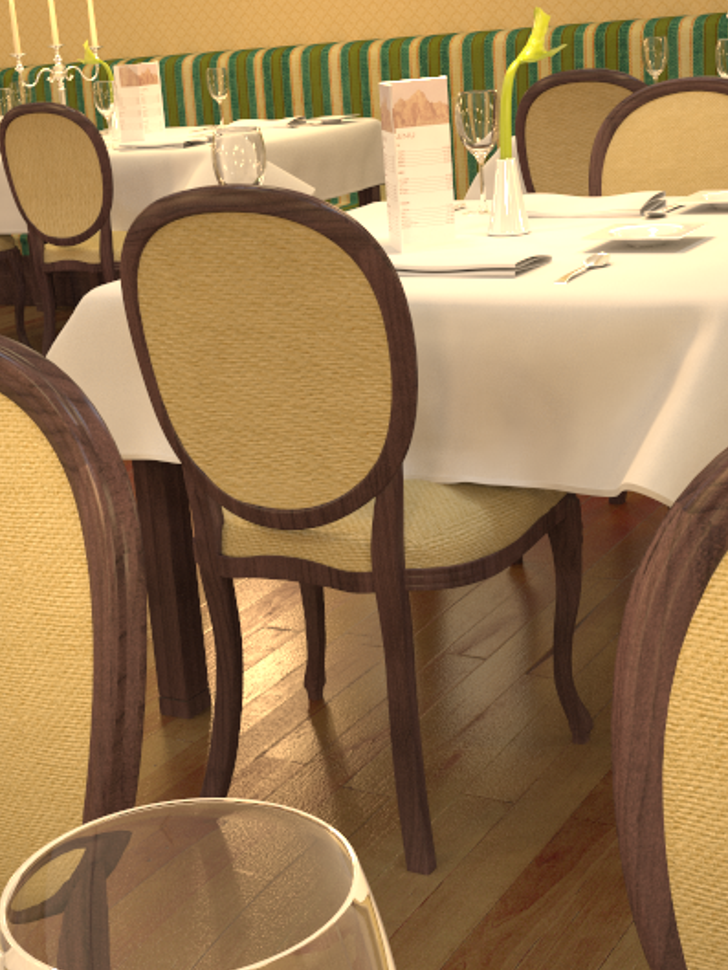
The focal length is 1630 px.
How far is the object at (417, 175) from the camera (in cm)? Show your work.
Edge pixels: (414, 79), (422, 245)
Actual size ≈ 28.1 cm
Size in pixels = √((422 - 414)² + (245 - 79)²) = 166 px
Distance from the camera = focal length · actual size / size in pixels = 1630 · 28.1 / 166 = 275.9 cm
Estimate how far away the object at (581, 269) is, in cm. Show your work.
Edge pixels: (559, 277), (610, 257)
Actual size ≈ 8.0 cm
Size in pixels = √((610 - 559)² + (277 - 257)²) = 55 px
Distance from the camera = focal length · actual size / size in pixels = 1630 · 8.0 / 55 = 237.1 cm
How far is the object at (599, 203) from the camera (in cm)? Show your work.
Edge pixels: (523, 197), (657, 196)
Actual size ≈ 24.8 cm
Size in pixels = √((657 - 523)² + (197 - 196)²) = 134 px
Distance from the camera = focal length · actual size / size in pixels = 1630 · 24.8 / 134 = 301.7 cm
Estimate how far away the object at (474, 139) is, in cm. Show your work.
Edge pixels: (481, 89), (479, 178)
Actual size ≈ 17.0 cm
Size in pixels = √((481 - 479)² + (178 - 89)²) = 89 px
Distance from the camera = focal length · actual size / size in pixels = 1630 · 17.0 / 89 = 311.3 cm
